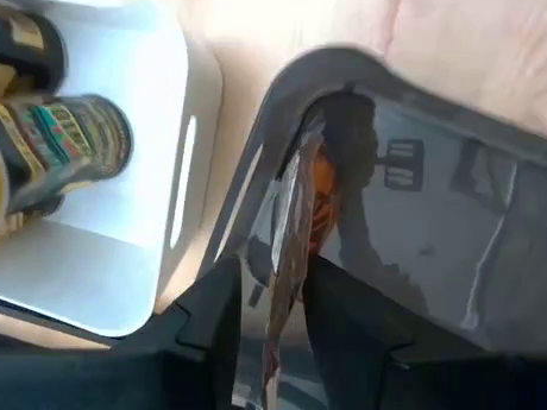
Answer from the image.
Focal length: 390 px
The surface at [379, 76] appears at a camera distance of 5.2 inches.
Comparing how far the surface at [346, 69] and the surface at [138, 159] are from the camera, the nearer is the surface at [346, 69].
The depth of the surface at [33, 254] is 7.7 inches.
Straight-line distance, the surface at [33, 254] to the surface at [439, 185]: 8.5 inches.
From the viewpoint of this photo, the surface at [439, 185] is 8.1 inches away.
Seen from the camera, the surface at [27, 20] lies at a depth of 7.1 inches.
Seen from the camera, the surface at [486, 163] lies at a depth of 7.9 inches.
